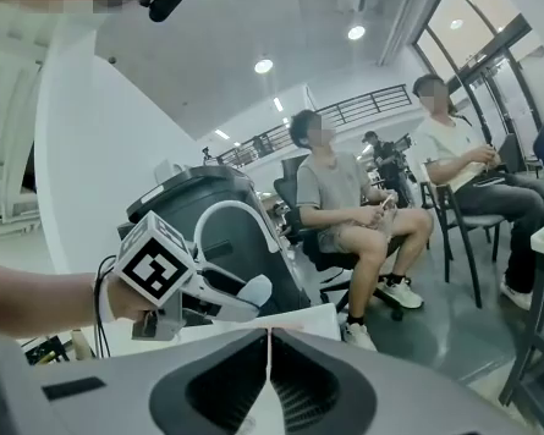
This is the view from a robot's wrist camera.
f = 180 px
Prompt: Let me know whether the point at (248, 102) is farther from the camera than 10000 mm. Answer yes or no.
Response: No.

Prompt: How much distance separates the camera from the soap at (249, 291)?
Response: 267 mm.

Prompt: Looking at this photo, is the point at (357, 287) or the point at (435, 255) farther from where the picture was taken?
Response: The point at (435, 255).

